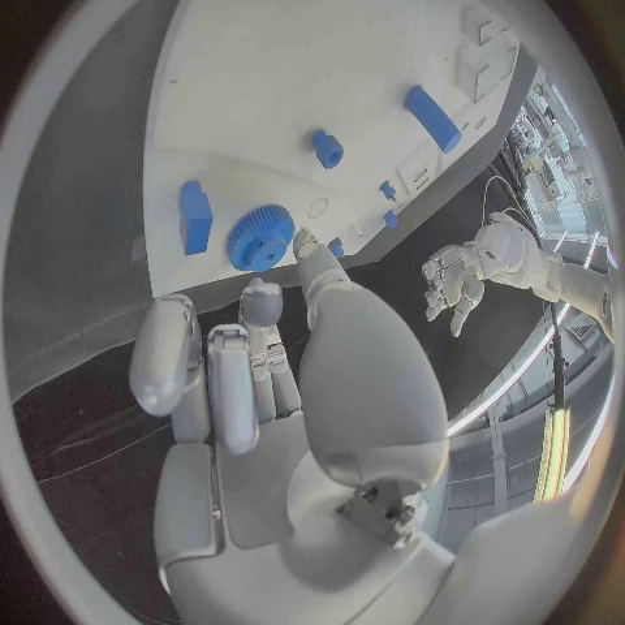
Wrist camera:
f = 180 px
Between the gear at (x=259, y=241) and the spot at (x=270, y=215), what's the distance?
Approximately 1.7 centimetres
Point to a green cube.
Green cube not found
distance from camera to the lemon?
Can't see any lemon
Is a blue block in the frame? (yes/no)
Yes
